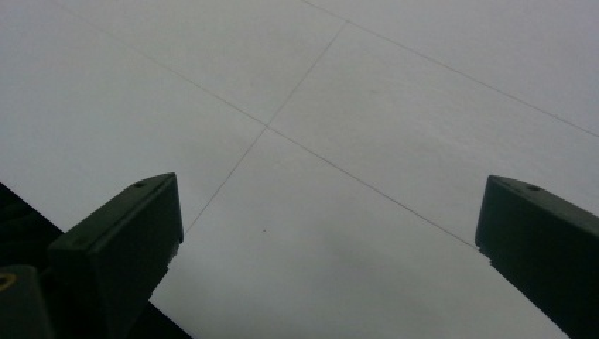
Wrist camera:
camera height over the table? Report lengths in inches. 6.4 inches.
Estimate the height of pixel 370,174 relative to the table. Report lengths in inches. 0.0 inches.
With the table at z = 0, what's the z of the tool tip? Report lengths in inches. 2.1 inches.
